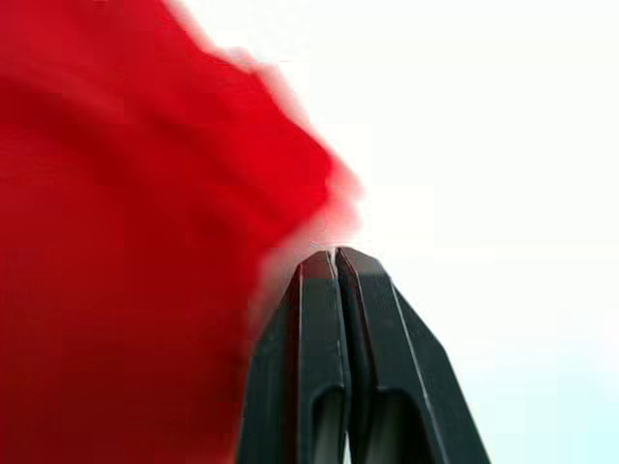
Along the camera's viewing axis, the surface at (x=342, y=263) is 8.1 cm out.
Looking through the camera, the surface at (x=344, y=318) is about 7.1 cm away.
By my estimate, the surface at (x=330, y=283) is 7.2 cm from the camera.
From where the picture was taken, the surface at (x=425, y=375) is about 5.9 cm away.
